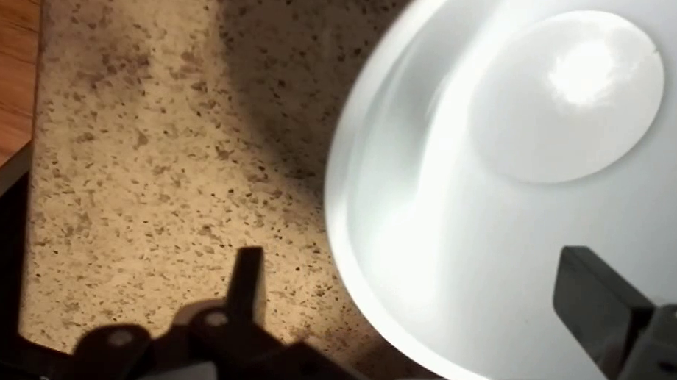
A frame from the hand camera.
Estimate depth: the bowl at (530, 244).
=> 25.0 cm
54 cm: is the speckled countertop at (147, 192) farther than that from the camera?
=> no
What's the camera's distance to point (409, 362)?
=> 32.9 cm
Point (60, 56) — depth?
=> 23.4 cm
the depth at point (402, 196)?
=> 22.6 cm
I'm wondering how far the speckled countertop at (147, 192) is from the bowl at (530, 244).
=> 18.7 cm
